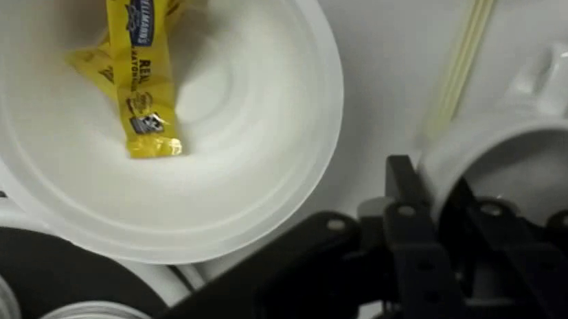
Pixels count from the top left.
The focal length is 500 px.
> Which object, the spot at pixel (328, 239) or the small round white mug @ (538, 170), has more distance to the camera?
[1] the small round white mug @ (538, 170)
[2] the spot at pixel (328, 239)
1
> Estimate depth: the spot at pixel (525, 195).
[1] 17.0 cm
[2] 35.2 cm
1
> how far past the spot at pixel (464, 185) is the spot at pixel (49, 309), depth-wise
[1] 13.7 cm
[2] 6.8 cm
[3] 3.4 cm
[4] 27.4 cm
1
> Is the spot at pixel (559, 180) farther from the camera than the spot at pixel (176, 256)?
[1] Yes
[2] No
2
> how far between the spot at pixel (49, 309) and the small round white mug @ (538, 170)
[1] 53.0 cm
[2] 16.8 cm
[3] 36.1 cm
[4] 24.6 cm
4
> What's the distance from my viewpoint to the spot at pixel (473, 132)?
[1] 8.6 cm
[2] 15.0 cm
2
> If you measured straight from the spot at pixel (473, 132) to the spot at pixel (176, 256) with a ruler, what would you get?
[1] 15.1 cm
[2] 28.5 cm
1
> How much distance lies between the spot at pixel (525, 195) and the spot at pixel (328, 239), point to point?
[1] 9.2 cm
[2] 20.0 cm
1
